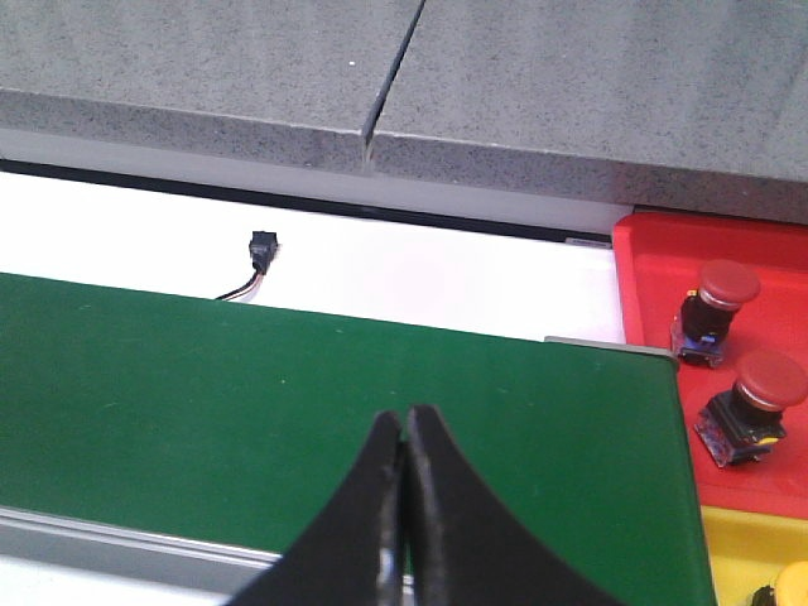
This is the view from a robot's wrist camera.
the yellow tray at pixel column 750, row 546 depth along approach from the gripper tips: 18.3 cm.
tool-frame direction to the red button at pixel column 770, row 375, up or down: Down.
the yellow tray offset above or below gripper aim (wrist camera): 18.8 cm down.
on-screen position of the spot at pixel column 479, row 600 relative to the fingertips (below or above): Below.
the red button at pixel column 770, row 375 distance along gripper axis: 21.8 cm.
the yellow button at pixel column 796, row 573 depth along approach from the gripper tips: 16.7 cm.
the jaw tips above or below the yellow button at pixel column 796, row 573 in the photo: Above.
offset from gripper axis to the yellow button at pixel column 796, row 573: 21.1 cm right and 19.4 cm down.
